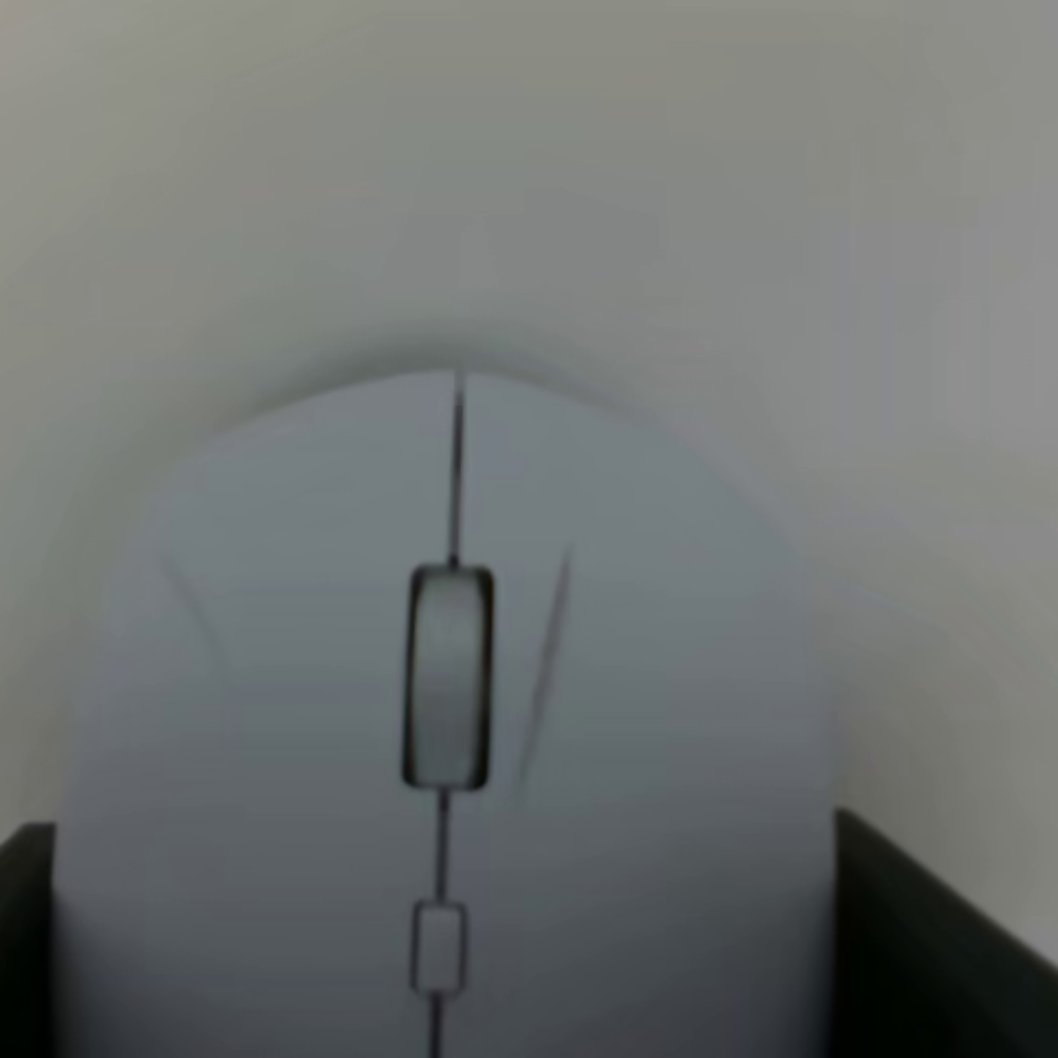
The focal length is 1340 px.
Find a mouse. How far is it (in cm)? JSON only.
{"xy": [450, 759], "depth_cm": 9.8}
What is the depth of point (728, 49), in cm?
10.2
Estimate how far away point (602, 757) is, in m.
0.097
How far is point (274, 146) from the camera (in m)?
0.104
